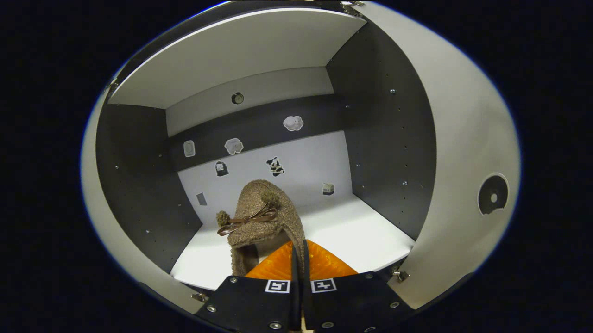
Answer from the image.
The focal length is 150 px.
How far back from the lens is the surface at (258, 76) in cm?
Answer: 32.0cm
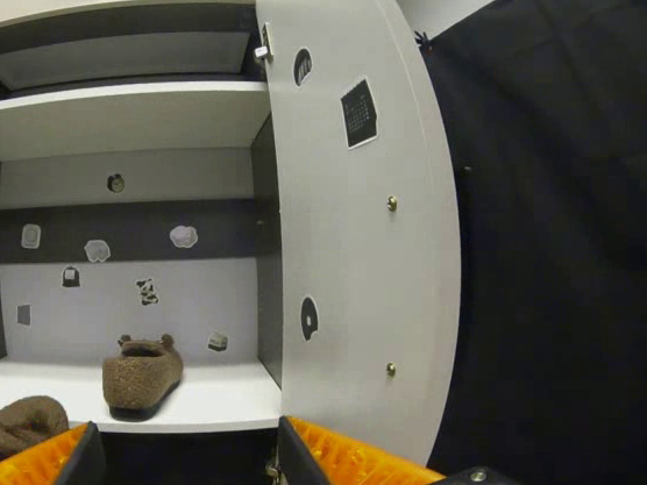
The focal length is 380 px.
How far back from the lens is the surface at (93, 256) in cm?
Answer: 59.4cm
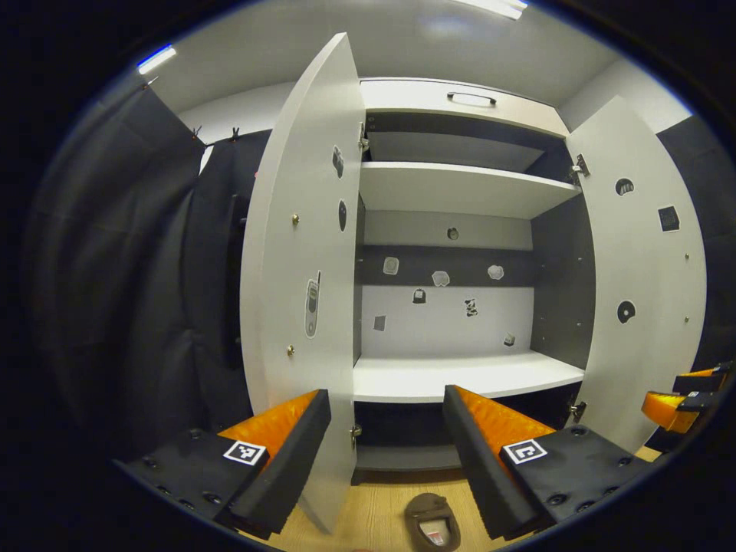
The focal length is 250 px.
How far back from the lens is the surface at (497, 439) in cm?
Answer: 7.0cm
